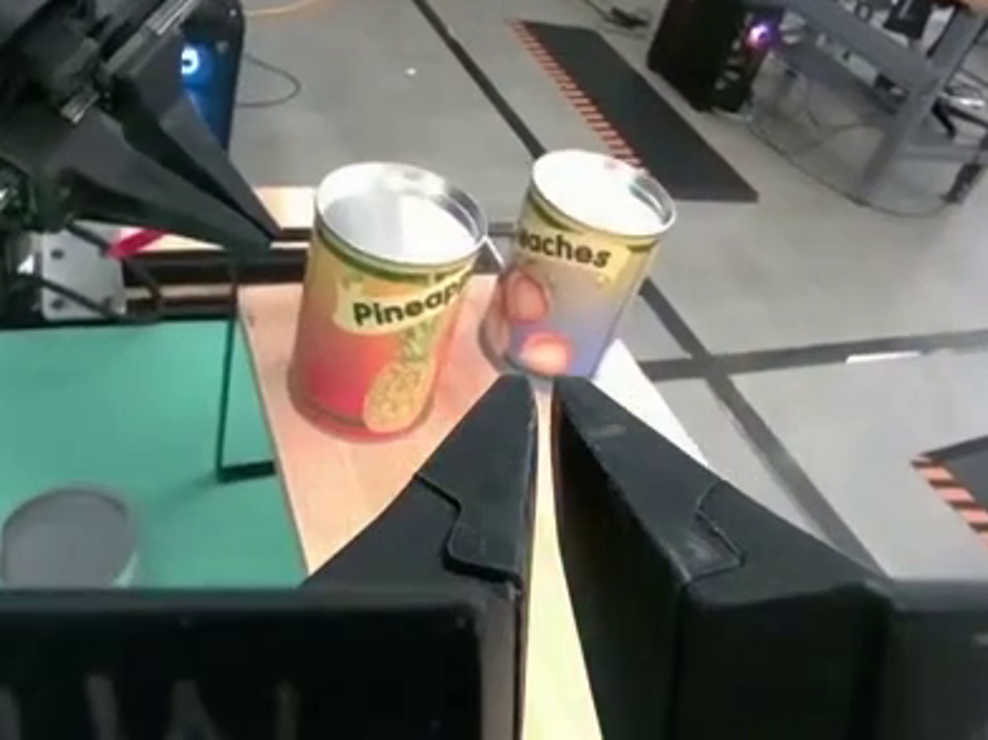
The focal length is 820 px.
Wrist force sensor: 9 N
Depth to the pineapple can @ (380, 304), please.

~12.3 inches

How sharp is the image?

The image is somewhat soft and slightly blurry, though the large label text is readable.

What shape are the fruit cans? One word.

Cylindrical

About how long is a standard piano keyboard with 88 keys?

A standard 88-key piano keyboard is about 1.2 metres long.

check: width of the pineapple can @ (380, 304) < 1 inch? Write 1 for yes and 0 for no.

0

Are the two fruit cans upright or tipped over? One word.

Upright

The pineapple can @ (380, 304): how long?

~4.5 inches

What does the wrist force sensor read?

9 N

